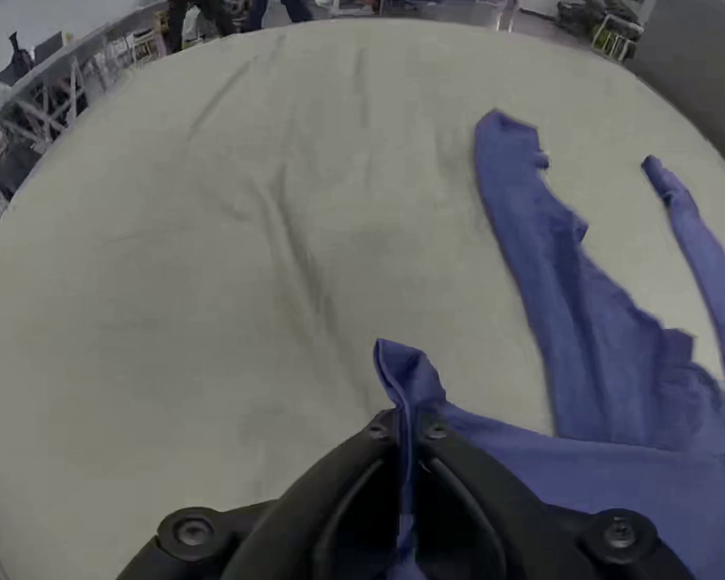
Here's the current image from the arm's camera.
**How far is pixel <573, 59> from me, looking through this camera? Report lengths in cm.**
58.4 centimetres

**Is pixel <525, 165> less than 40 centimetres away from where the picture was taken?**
yes

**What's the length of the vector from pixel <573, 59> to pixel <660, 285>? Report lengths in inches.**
35.1 inches

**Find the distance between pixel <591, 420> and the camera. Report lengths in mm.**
130 millimetres

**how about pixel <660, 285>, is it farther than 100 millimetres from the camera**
yes

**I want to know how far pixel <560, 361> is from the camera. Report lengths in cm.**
17.0 centimetres

